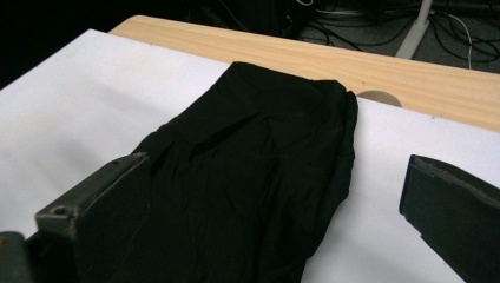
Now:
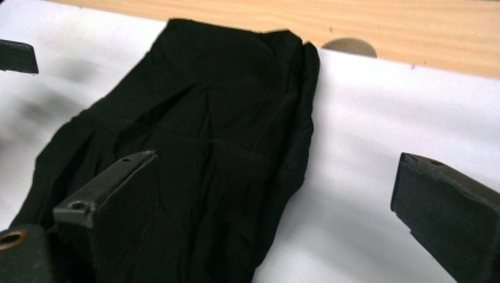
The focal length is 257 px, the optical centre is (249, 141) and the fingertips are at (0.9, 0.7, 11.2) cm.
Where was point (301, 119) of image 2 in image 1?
[345, 148]
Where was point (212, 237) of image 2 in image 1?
[280, 227]
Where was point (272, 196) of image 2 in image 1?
[326, 201]
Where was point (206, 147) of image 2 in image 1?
[271, 162]
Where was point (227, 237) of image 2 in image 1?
[291, 228]
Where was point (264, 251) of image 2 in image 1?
[316, 245]
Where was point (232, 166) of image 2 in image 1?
[296, 175]
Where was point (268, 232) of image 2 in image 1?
[321, 229]
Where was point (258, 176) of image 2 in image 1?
[316, 184]
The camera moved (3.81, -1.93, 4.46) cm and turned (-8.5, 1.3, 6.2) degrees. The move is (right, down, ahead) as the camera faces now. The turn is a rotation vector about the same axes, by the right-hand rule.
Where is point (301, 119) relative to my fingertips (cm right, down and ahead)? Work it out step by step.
Same point in image 1: (345, 148)
Lens distortion: small
Corrected for the turn = (345, 148) rotated by (8.5, -1.3, -6.2) degrees = (337, 100)
Parallax in x = 337 − 301 = 36 px
Pixels from centre = 337 − 249 = 88 px
Depth = (focal length × move right − pixels from centre × move ahead) / parallax = (257 × 3.81 − 88 × 4.46) / 36 = (979.17 − 392.48) / 36 = 586.69 / 36 = 16.3 cm
Right of the camera = (x − centre x) × depth / focal length = (301 − 249) × 16.3 / 257 = 3.3 cm
Down from the camera = (y − centre y) × depth / focal length = (119 − 141) × 16.3 / 257 = -1.4 cm
Offset = (right, down, depth) − fingertips = (3.3, -1.4, 16.3) − (0.9, 0.7, 11.2) = (2.4, -2.1, 5.1) cm
Between the fingers? no
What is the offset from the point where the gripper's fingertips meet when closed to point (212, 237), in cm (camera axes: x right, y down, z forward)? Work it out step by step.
Same point in image 1: (280, 227)
Lens distortion: small
Corrected for the turn = (280, 227) rotated by (8.5, -1.3, -6.2) degrees = (280, 183)
Parallax in x = 280 − 212 = 68 px
Pixels from centre = 280 − 249 = 31 px
Depth = (focal length × move right − pixels from centre × move ahead) / parallax = (257 × 3.81 − 31 × 4.46) / 68 = (979.17 − 138.26) / 68 = 840.91 / 68 = 12.4 cm
Right of the camera = (x − centre x) × depth / focal length = (212 − 249) × 12.4 / 257 = -1.8 cm
Down from the camera = (y − centre y) × depth / focal length = (237 − 141) × 12.4 / 257 = 4.6 cm
Offset = (right, down, depth) − fingertips = (-1.8, 4.6, 12.4) − (0.9, 0.7, 11.2) = (-2.7, 3.9, 1.2) cm
Between the fingers? no
